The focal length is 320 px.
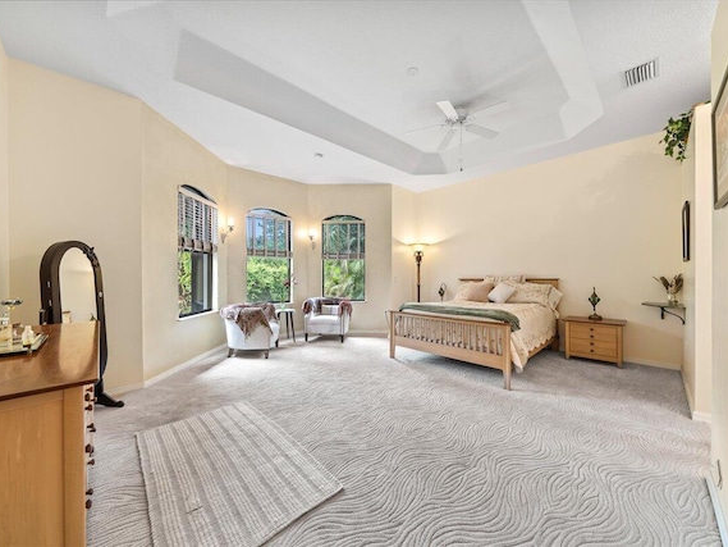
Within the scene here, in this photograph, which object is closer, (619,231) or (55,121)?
(55,121)

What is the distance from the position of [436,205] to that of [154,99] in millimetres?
5038

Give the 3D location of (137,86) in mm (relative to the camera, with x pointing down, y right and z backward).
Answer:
(-1859, -2255, -3134)

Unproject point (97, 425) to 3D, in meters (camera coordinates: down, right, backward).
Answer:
(1.25, -2.18, -2.58)

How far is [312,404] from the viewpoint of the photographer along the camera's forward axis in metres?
3.05

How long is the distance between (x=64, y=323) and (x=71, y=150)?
1784mm

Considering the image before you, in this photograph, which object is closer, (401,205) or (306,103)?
(306,103)

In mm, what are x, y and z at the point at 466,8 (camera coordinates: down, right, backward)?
(-1926, 743, -2296)

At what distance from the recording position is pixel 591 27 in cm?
244

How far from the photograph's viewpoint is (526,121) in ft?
13.7

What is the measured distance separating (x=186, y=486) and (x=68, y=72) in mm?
3738

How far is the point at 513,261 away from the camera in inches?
214

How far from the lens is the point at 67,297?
107 inches

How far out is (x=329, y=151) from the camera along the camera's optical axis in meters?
4.63

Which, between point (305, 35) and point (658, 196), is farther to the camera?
point (658, 196)

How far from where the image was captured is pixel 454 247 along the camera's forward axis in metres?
6.32

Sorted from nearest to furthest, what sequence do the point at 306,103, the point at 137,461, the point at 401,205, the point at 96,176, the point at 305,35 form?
the point at 137,461
the point at 305,35
the point at 96,176
the point at 306,103
the point at 401,205

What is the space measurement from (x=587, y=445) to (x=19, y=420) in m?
3.08

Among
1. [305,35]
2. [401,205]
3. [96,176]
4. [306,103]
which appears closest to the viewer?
[305,35]

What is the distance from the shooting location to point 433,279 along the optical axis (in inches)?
266

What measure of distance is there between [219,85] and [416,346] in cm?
386

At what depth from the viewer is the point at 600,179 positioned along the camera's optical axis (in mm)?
4528

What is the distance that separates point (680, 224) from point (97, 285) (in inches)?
257
